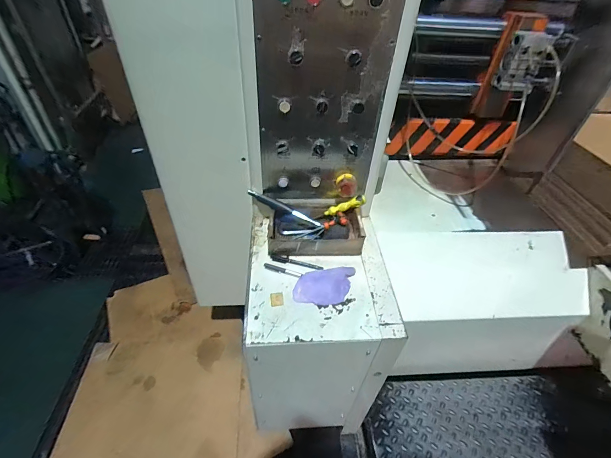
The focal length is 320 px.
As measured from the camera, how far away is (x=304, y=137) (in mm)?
774

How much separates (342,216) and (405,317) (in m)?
0.360

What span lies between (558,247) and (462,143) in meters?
0.470

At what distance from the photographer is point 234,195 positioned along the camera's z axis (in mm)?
1363

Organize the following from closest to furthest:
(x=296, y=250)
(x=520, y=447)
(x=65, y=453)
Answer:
(x=296, y=250) → (x=520, y=447) → (x=65, y=453)

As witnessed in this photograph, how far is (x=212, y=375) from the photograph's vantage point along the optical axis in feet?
4.577

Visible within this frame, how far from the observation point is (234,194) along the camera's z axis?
1.355 m

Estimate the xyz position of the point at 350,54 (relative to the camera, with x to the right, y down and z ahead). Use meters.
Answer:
(0.092, -0.358, 0.653)

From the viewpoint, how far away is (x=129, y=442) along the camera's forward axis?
120.0 centimetres

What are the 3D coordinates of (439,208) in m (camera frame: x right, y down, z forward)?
(0.428, -0.066, 1.018)

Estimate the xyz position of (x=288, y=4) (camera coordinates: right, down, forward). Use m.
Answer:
(-0.031, -0.417, 0.592)

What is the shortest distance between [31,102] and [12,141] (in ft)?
2.227

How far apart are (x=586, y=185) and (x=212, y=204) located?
1.236 metres

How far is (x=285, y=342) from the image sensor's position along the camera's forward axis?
2.188 ft

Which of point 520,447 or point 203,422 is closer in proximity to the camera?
point 520,447

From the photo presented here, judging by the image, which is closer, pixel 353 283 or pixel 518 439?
pixel 353 283

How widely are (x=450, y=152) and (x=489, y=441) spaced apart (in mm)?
977

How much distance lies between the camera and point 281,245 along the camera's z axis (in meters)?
0.825

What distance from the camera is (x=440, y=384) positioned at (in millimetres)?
1122

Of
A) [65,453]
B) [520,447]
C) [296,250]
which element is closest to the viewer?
[296,250]

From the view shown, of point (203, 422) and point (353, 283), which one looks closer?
point (353, 283)

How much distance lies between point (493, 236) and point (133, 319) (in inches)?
62.51

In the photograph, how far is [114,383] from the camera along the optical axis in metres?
1.345
